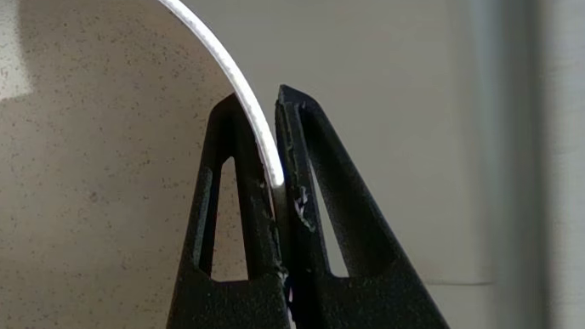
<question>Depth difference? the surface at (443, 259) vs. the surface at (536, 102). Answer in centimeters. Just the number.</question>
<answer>7.2</answer>
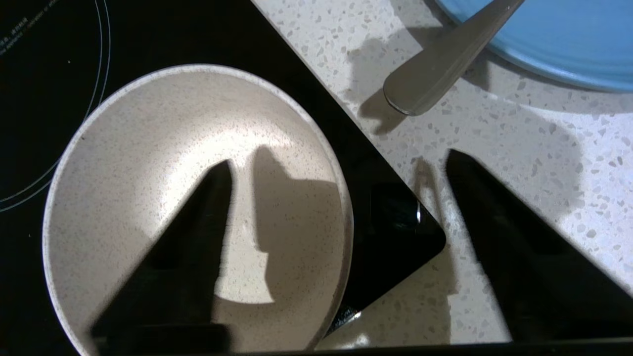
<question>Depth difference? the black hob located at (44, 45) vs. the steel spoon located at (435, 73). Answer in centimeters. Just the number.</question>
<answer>8.7</answer>
